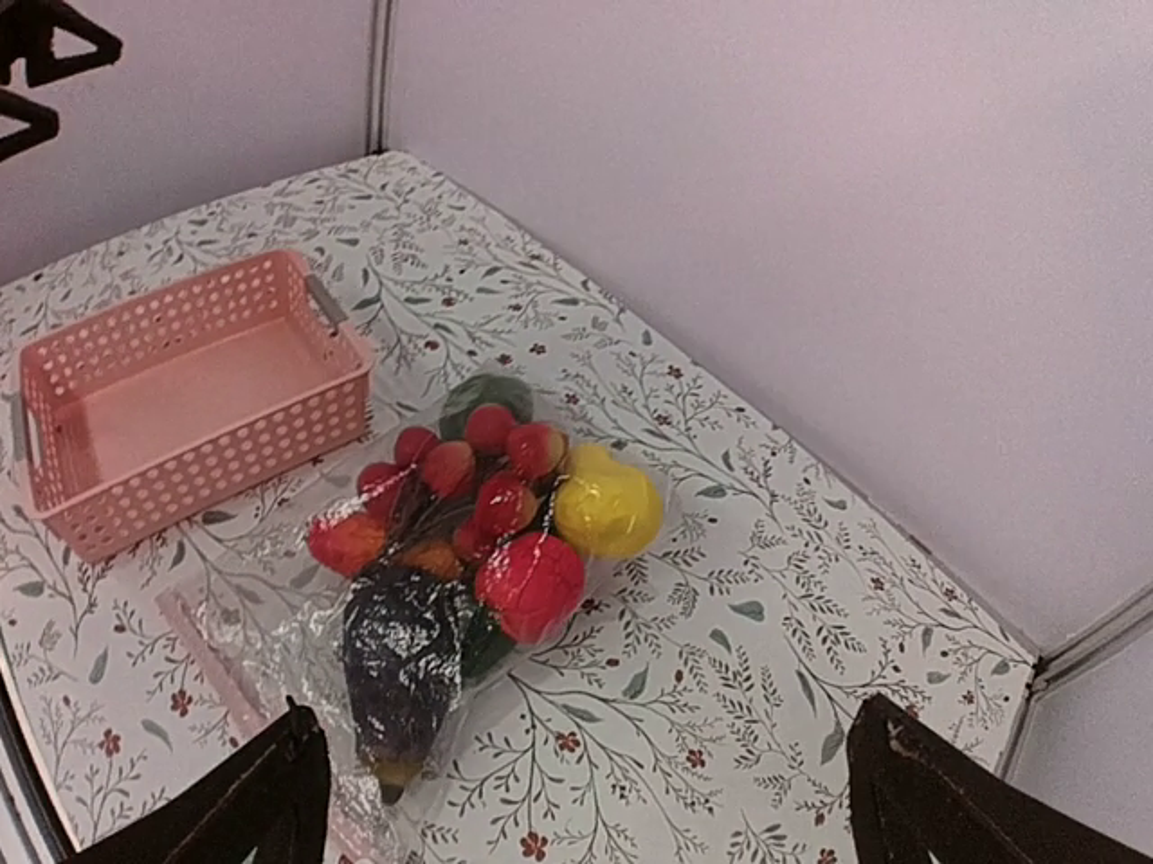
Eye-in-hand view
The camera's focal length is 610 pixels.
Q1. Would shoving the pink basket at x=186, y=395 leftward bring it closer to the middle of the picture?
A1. no

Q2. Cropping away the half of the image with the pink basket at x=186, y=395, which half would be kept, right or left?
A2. right

